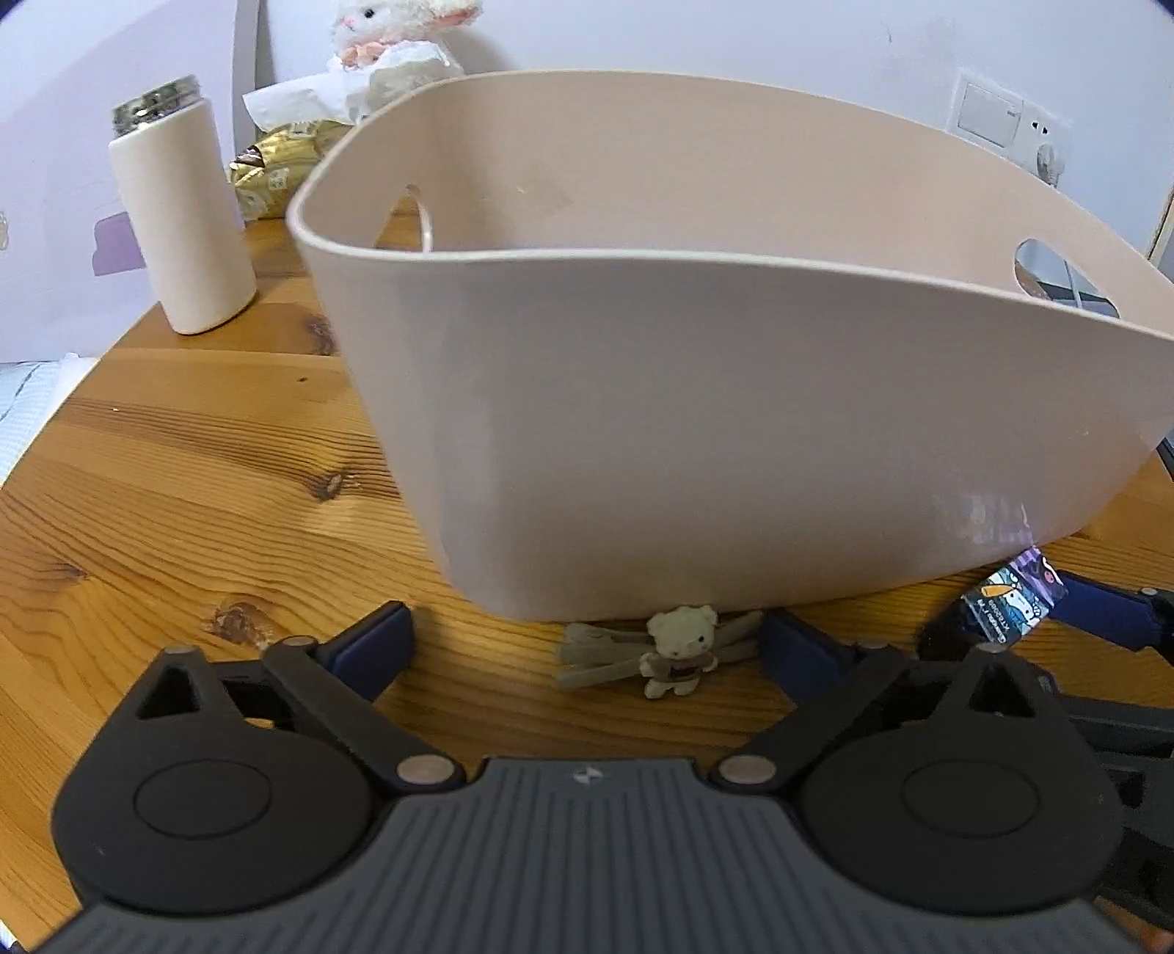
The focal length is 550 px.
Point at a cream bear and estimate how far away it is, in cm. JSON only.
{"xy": [682, 634], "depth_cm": 13.1}
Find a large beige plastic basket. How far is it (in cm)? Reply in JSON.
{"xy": [719, 343], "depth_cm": 7.1}
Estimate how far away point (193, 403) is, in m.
0.221
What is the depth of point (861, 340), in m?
0.070
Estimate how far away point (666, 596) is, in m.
0.131
